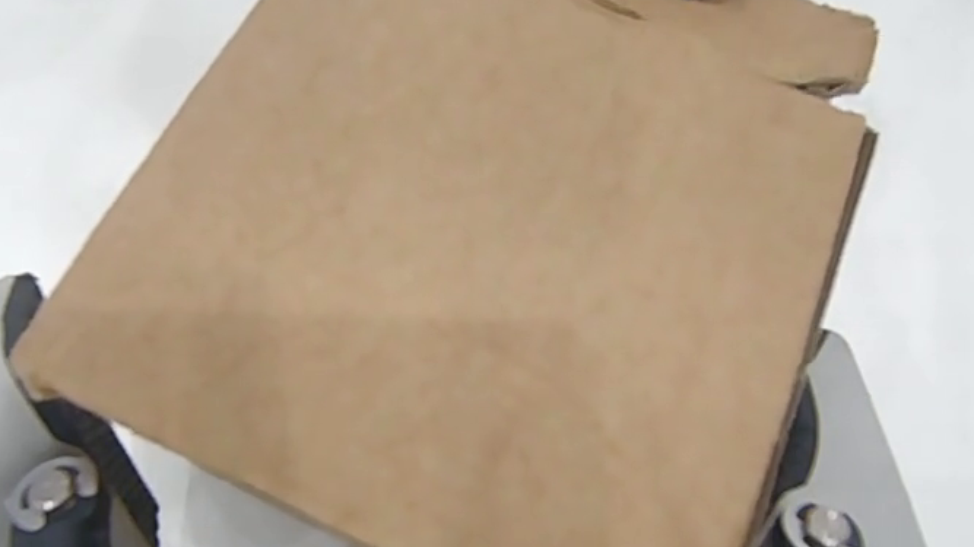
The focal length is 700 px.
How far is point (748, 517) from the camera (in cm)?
8.0
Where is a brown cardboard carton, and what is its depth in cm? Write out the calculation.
Pixel: (494, 250)
Edges: (199, 82), (804, 374)
Apparent span = sqrt((804 - 199)^2 + (374 - 82)^2) = 672 px
True span ≈ 8.5 cm
Depth = focal length * true span / apparent span = 700 * 8.5 / 672 = 8.9 cm
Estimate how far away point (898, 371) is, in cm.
17.4
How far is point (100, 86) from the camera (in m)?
0.173
